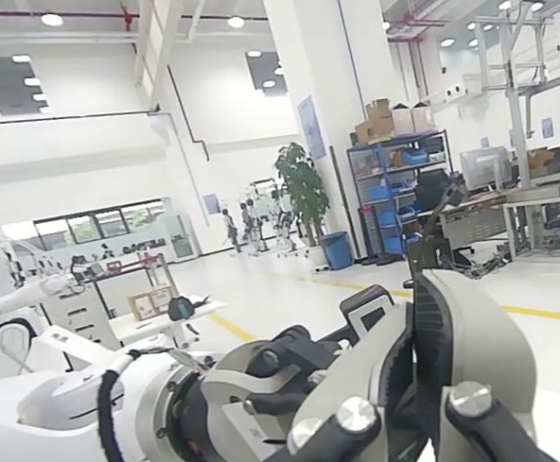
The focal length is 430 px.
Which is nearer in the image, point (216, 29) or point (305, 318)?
point (305, 318)

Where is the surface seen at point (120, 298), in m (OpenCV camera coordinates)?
(-1.032, 0.504, 3.338)

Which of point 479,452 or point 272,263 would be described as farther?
point 272,263

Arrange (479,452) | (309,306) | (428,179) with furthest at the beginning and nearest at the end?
(428,179), (309,306), (479,452)

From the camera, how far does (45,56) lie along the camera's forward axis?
8247 millimetres

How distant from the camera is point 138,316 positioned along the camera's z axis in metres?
2.970

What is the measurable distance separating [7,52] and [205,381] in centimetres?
903.0

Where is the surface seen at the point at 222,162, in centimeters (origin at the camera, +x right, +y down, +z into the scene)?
(-84.5, -109.3, 818.0)

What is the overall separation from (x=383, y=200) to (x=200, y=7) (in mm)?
4442

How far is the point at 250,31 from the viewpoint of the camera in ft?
26.522

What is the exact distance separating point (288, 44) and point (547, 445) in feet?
17.579

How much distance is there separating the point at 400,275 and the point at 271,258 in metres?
3.272

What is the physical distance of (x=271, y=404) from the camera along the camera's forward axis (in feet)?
0.602

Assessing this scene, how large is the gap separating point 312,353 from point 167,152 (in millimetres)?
8402

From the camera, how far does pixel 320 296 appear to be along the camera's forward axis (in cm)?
459.1

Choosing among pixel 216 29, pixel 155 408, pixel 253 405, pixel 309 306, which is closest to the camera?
pixel 253 405

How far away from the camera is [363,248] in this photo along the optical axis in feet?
17.528

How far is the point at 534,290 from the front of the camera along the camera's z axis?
9.677 ft

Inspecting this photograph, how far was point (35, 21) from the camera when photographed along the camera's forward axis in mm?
7986

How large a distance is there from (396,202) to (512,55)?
6.697 feet

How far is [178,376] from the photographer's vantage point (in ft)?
0.855

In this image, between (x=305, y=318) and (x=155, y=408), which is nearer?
(x=155, y=408)

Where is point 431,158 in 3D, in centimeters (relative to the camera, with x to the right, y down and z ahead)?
(181.1, -87.3, 494.4)
